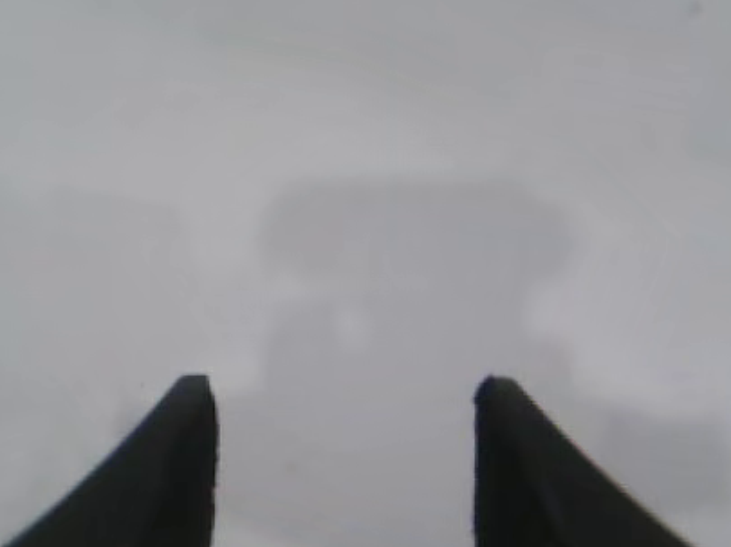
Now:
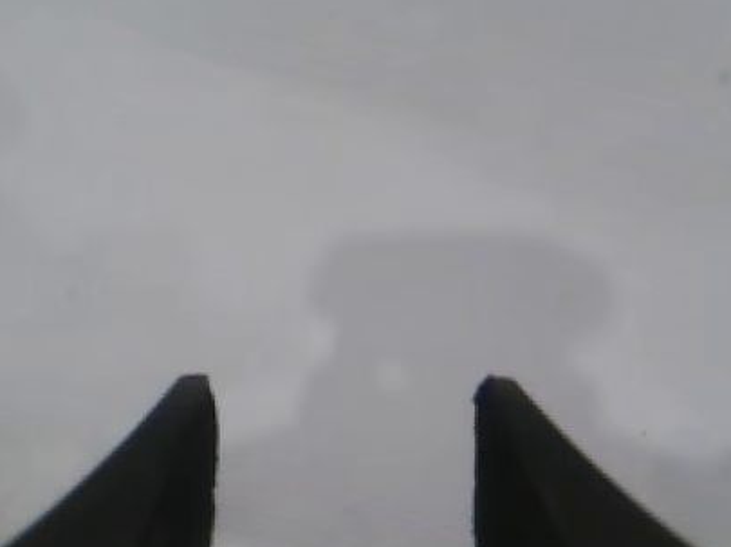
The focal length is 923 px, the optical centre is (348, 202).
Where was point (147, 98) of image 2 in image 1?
[78, 28]
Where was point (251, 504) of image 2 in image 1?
hidden
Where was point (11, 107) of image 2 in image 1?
out of view
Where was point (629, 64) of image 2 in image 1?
out of view
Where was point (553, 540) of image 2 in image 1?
on the gripper
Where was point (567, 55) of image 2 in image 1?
out of view
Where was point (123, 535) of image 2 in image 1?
on the gripper
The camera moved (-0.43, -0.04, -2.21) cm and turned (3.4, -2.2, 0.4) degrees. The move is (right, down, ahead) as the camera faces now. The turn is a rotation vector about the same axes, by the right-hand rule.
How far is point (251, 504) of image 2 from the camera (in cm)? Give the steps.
Same point in image 1: hidden, so can't triangulate
Depth by eye: about 29.0 cm
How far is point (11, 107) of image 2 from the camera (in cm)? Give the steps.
Same point in image 1: out of view, so can't triangulate
Depth by eye: about 33.1 cm
